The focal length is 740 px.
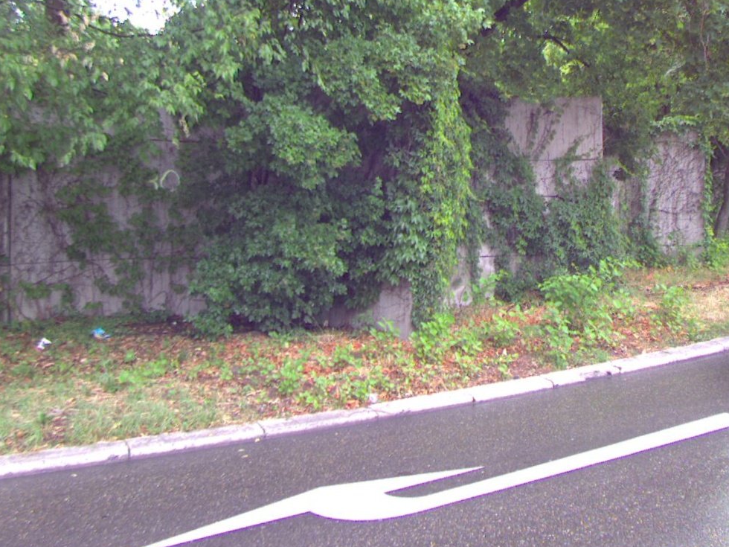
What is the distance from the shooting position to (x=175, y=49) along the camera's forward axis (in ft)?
20.2

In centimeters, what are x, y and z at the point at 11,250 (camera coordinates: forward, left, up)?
(867, 410, 27)

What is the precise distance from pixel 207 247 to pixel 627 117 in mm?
9644

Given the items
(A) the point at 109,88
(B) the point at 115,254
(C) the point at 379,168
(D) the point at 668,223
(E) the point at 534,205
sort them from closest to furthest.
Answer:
1. (A) the point at 109,88
2. (C) the point at 379,168
3. (B) the point at 115,254
4. (E) the point at 534,205
5. (D) the point at 668,223

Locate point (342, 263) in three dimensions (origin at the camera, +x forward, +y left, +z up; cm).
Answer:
(786, 23, 11)

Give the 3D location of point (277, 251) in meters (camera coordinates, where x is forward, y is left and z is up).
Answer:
(7.72, 0.91, 0.22)

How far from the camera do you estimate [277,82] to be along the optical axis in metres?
7.43

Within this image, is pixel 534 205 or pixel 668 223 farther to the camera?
pixel 668 223

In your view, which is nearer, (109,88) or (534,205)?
(109,88)

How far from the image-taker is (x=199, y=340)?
7979 mm

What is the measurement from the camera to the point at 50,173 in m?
8.93

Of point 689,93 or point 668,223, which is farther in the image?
point 668,223

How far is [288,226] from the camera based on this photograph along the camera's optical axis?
7496mm

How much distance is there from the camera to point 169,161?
9738 mm

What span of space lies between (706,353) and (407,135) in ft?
14.0

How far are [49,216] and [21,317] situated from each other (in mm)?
1185

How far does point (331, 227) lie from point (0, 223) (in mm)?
3953

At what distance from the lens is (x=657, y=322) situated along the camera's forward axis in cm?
949

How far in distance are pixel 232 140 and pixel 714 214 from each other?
39.4 feet

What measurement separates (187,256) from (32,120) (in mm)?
2725

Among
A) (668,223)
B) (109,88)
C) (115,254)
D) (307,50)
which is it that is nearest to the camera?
(109,88)

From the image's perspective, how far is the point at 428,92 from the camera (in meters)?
7.55

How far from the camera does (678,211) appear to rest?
607 inches
